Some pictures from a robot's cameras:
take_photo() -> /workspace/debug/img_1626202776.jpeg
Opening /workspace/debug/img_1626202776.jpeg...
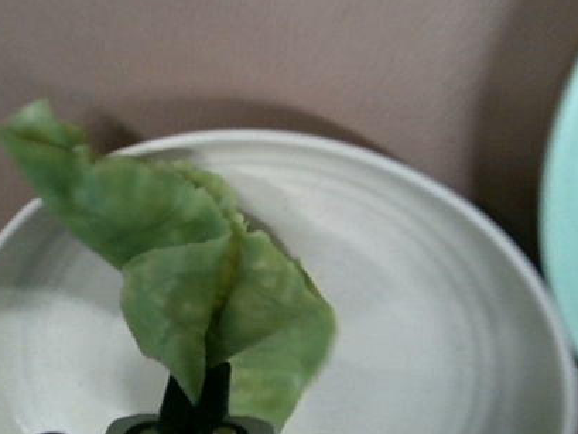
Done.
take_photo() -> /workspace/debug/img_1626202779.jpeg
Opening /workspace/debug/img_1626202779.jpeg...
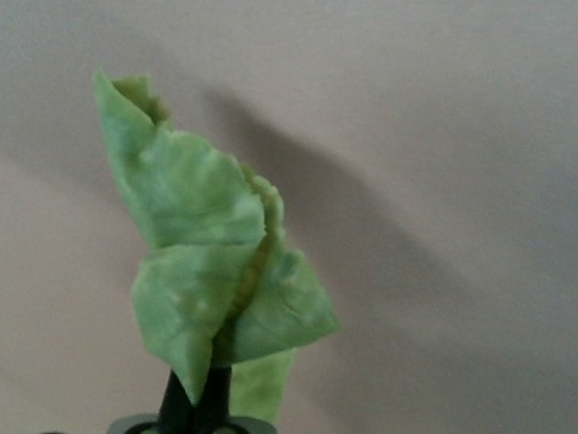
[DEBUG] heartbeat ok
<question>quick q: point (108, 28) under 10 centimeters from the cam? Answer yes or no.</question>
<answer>No</answer>
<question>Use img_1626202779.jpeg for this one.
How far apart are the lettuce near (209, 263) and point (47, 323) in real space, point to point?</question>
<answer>It comes to 17.0 centimeters.</answer>
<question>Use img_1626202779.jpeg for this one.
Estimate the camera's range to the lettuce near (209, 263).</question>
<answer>Around 14.4 centimeters.</answer>
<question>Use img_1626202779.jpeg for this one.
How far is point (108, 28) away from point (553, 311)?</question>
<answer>It's about 19.9 centimeters.</answer>
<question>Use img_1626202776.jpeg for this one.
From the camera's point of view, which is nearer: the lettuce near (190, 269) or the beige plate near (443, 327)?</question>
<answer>That would be the lettuce.</answer>
